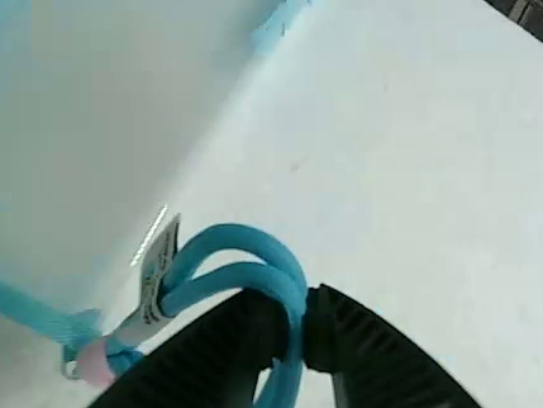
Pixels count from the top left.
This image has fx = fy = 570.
- What depth does the camera see the point at column 484, row 235 at?
[A] 20.0 cm
[B] 44.0 cm
[C] 65.4 cm
[D] 29.7 cm
- [D] 29.7 cm
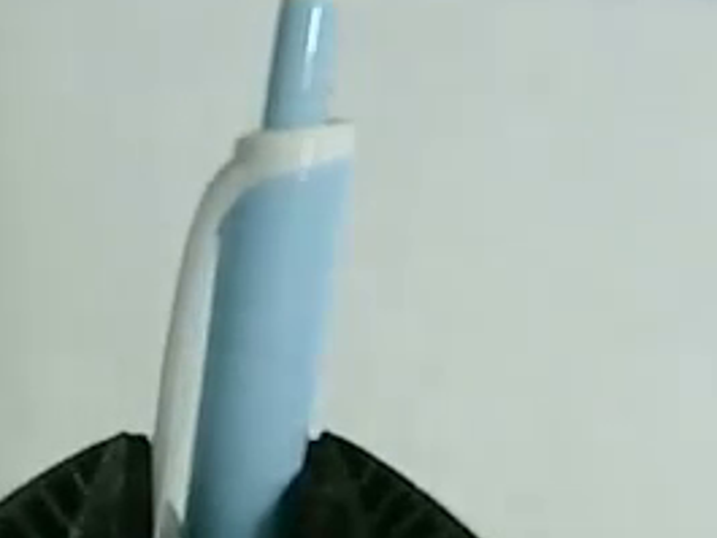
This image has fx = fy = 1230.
- What depth does the camera see the point at column 39, row 66 at?
[A] 36.8 cm
[B] 75.9 cm
- [A] 36.8 cm
